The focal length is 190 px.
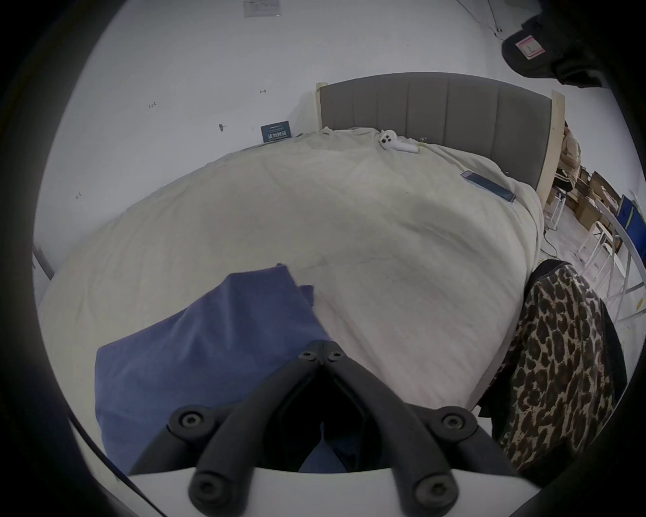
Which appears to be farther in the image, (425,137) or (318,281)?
(425,137)

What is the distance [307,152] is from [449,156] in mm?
428

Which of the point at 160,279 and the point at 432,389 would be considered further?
the point at 160,279

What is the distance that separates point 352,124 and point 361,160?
0.52 m

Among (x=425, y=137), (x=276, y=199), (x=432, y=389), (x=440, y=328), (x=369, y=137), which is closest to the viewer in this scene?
(x=432, y=389)

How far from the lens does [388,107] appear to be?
0.56 metres

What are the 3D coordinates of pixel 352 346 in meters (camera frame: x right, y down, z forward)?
(0.022, 0.069, 0.140)

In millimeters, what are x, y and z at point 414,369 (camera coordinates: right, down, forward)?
(70, 85, 120)

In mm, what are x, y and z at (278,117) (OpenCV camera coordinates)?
(-270, -835, 906)

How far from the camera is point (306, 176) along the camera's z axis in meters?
0.39

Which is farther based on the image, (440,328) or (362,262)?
(362,262)

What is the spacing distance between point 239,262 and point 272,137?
41.58 inches

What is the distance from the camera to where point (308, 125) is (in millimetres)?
1024

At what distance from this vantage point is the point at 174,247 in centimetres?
25.2

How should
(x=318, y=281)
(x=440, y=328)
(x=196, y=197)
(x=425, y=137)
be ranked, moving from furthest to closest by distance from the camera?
(x=425, y=137) → (x=196, y=197) → (x=318, y=281) → (x=440, y=328)

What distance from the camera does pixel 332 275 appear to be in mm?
193

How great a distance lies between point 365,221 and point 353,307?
13.4cm

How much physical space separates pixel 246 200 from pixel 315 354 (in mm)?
324

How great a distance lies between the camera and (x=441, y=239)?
8.65 inches

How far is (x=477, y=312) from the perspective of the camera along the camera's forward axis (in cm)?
14.5

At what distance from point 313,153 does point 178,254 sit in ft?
1.48

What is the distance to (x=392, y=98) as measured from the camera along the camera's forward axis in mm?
518

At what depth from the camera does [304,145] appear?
620mm
